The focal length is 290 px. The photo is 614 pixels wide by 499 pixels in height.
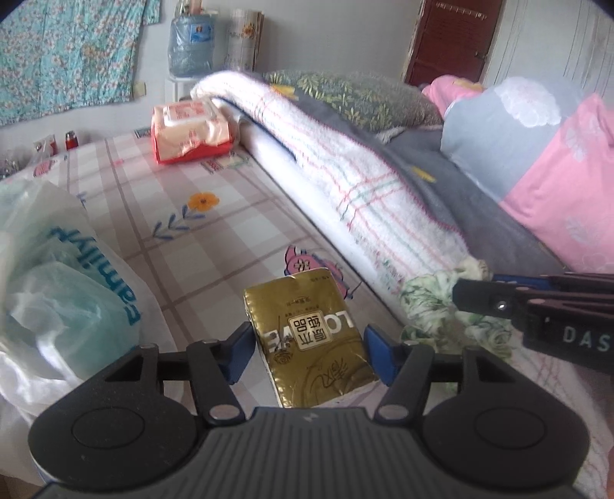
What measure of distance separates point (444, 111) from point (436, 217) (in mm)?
547

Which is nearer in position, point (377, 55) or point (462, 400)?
point (462, 400)

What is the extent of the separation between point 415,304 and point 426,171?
287 millimetres

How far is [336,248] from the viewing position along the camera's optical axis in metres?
0.303

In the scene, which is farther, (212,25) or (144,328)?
(212,25)

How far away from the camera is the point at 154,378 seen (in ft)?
0.227

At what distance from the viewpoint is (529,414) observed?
0.158ft

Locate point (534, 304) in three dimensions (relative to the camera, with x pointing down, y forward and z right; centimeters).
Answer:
(1.8, 9.6, 9.7)

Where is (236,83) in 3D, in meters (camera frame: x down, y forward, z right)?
(-0.328, 0.438, -0.134)

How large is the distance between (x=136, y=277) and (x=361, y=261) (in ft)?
0.679

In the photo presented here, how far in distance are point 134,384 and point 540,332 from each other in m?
0.147

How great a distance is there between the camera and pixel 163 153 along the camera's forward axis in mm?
333

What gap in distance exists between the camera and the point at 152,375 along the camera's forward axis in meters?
0.071

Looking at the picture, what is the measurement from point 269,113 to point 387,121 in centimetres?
22.3

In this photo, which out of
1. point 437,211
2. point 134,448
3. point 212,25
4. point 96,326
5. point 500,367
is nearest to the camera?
point 134,448

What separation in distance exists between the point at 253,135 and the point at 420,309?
1.174ft

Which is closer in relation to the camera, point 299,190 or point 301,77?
point 299,190

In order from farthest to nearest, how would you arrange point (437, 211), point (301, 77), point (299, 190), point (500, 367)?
point (301, 77) > point (299, 190) > point (437, 211) > point (500, 367)

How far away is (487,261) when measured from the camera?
0.255m

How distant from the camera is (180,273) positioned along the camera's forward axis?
0.789ft

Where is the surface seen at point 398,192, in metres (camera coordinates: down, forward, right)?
(-0.074, 0.284, 0.091)

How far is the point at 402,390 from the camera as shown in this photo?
0.069 m

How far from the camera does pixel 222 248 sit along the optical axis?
0.268 metres
